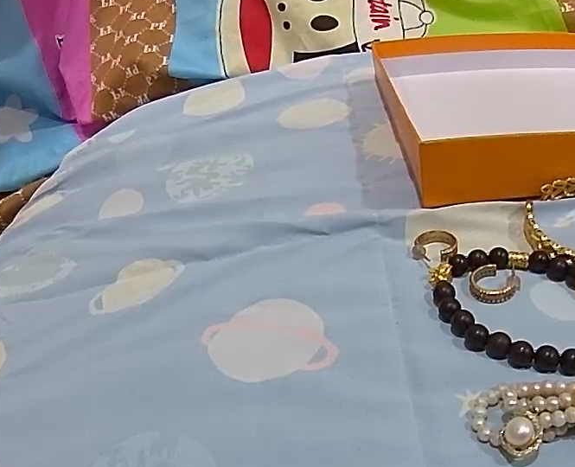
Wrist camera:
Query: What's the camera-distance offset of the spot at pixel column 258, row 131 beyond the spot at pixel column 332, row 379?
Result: 0.184 meters
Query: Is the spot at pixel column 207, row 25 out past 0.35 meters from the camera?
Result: Yep
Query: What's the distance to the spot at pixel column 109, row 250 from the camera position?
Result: 0.268 meters
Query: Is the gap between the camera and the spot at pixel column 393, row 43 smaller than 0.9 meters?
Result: Yep
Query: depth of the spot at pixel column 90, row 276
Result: 0.254 meters
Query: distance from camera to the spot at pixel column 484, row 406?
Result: 0.140 meters
